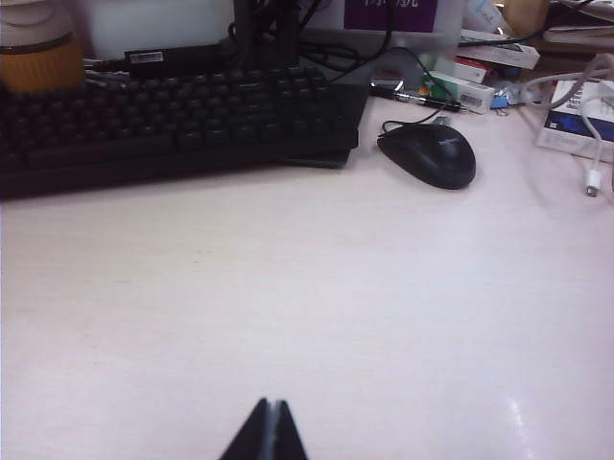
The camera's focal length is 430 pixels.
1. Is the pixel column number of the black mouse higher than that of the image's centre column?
yes
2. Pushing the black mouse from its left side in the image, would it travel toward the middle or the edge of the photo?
the edge
